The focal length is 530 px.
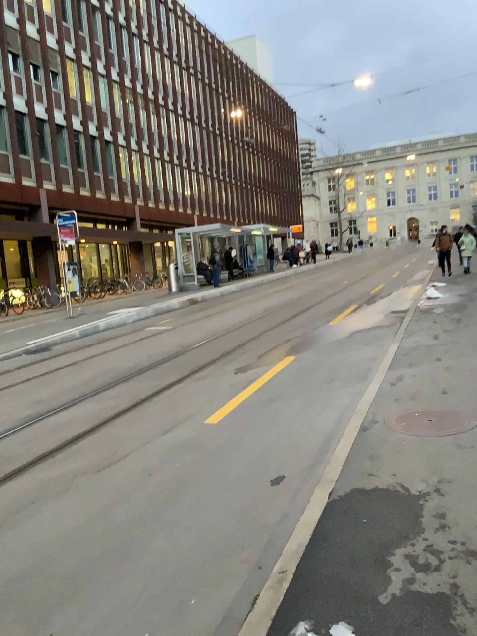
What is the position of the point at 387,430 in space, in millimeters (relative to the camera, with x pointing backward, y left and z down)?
(-4363, -1237, 978)

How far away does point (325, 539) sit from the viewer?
2875 mm

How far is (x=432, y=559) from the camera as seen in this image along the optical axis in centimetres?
255

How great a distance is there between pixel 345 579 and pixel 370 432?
1.98m

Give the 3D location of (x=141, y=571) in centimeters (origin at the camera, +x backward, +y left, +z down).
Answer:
(-292, 53, 144)

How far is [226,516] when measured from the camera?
3.42 metres

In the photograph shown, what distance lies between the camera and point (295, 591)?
2467mm

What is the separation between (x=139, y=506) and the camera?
3.71 metres

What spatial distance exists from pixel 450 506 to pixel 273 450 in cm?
171

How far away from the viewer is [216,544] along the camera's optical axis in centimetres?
311

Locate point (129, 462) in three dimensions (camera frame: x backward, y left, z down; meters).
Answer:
(-4.56, 0.93, 1.30)

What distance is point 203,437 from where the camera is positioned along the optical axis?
4.98 meters

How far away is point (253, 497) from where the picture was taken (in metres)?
3.66

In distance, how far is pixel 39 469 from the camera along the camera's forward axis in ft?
14.9

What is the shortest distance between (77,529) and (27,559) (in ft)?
1.25
